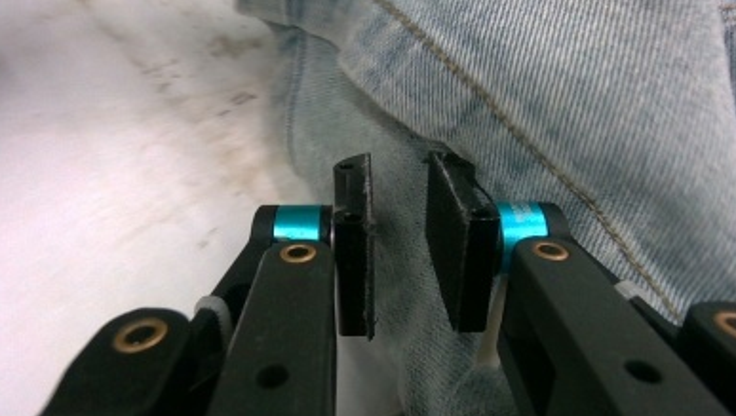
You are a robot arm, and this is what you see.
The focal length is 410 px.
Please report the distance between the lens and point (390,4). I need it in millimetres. 110
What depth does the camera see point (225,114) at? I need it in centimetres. 15.2
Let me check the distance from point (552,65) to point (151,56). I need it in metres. 0.149
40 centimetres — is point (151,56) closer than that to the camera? yes
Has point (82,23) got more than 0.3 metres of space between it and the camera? no
